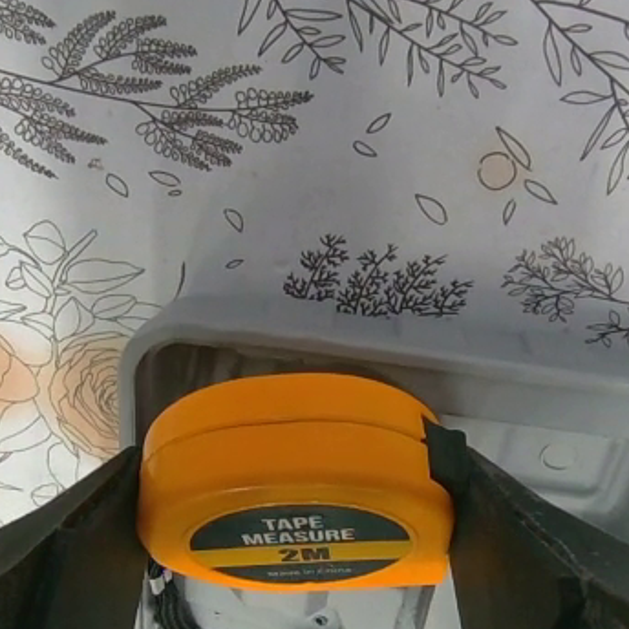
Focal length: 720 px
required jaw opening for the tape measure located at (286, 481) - 0.052m
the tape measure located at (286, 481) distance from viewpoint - 0.119m
